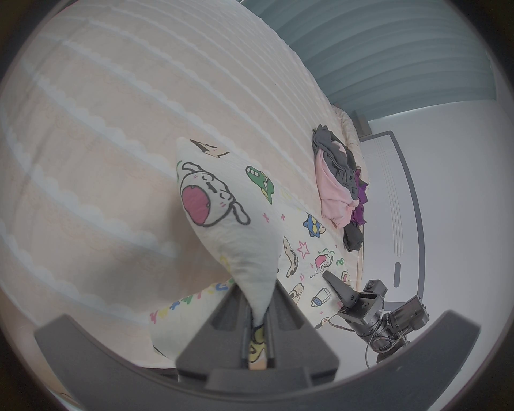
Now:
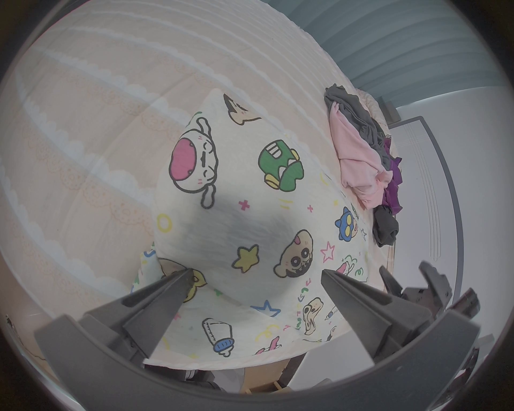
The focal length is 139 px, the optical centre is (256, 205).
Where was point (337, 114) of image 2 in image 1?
[321, 163]
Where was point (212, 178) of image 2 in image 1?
moved
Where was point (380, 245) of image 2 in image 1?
[349, 250]
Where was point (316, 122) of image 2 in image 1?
[307, 175]
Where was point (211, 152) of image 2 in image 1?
moved
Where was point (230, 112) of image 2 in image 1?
moved
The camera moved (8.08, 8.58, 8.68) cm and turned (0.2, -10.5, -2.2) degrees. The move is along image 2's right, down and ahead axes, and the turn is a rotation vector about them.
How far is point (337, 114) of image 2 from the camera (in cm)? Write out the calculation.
In image 1: (321, 163)
Lens distortion: too large to triangulate
Depth ≈ 24.3 cm
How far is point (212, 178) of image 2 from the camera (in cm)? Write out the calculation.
In image 1: it moved, so can't triangulate
Depth ≈ 8.5 cm
